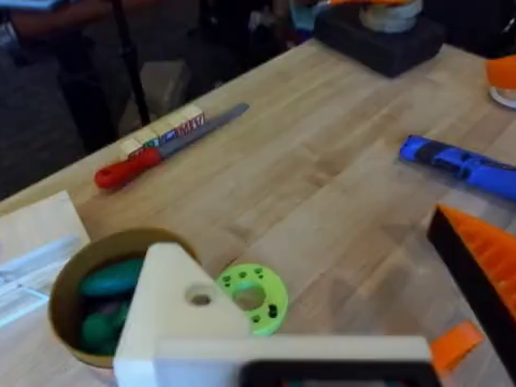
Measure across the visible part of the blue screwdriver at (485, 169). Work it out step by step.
Actual size ≈ 4.5 cm
Opposite edges: (479, 188), (490, 158)
Size in pixels = √((490 − 479)² + (188 − 158)²) = 32 px
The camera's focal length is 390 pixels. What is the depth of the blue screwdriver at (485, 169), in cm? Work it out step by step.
Depth = focal length × actual size / size in pixels = 390 × 4.5 / 32 = 54.8 cm
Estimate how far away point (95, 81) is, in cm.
149.8
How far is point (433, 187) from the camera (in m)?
0.583
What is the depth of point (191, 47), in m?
2.806
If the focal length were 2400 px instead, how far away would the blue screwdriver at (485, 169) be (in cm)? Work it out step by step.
Depth = focal length × actual size / size in pixels = 2400 × 4.5 / 32 = 337.5 cm
